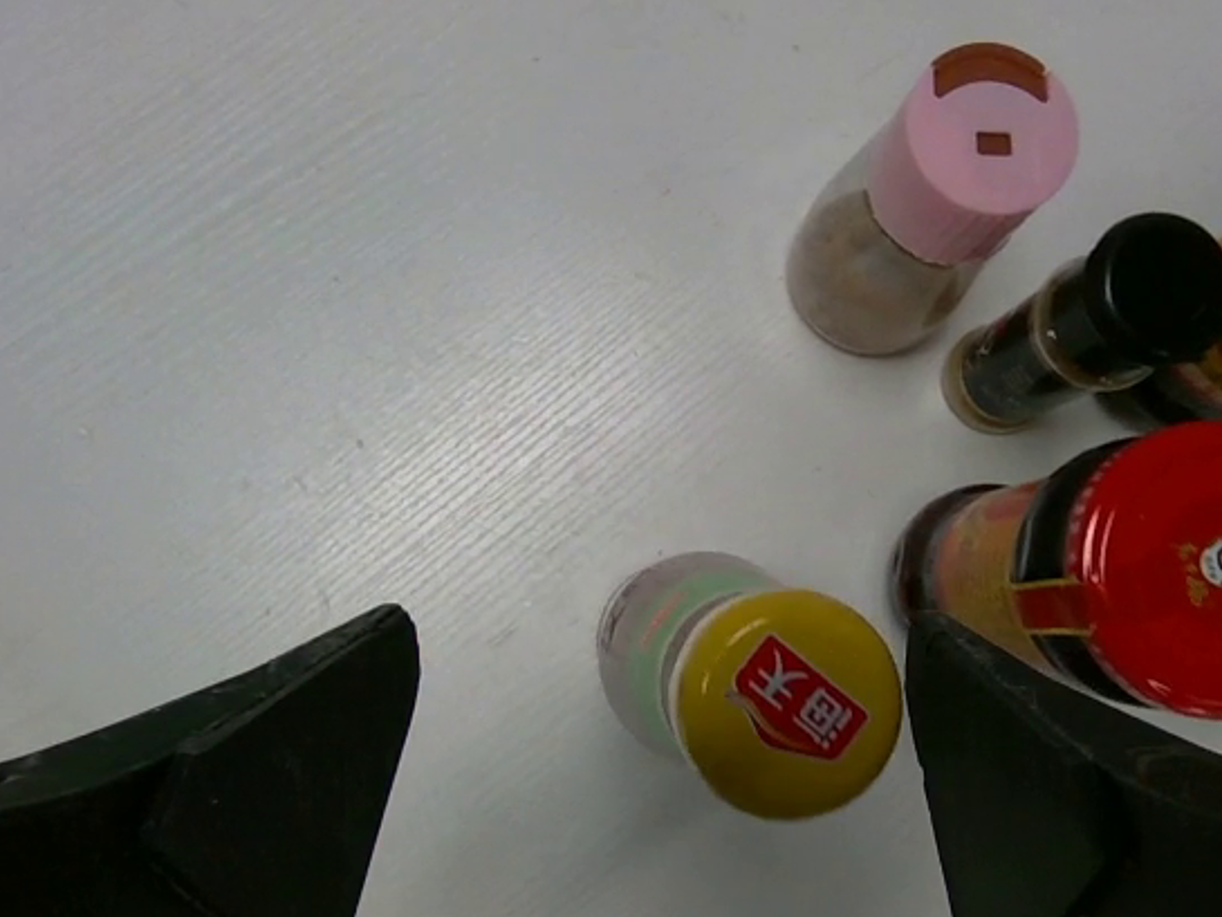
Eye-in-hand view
- grip width for the pink-capped bottle @ (x=978, y=144): 0.046 m.
- nearest to cam (the yellow-capped bottle @ (x=754, y=678)|the pink-capped bottle @ (x=978, y=144)): The yellow-capped bottle.
- length (the pink-capped bottle @ (x=978, y=144)): 0.111 m.
- depth of the red-lidded jar @ (x=1171, y=575): 0.189 m.
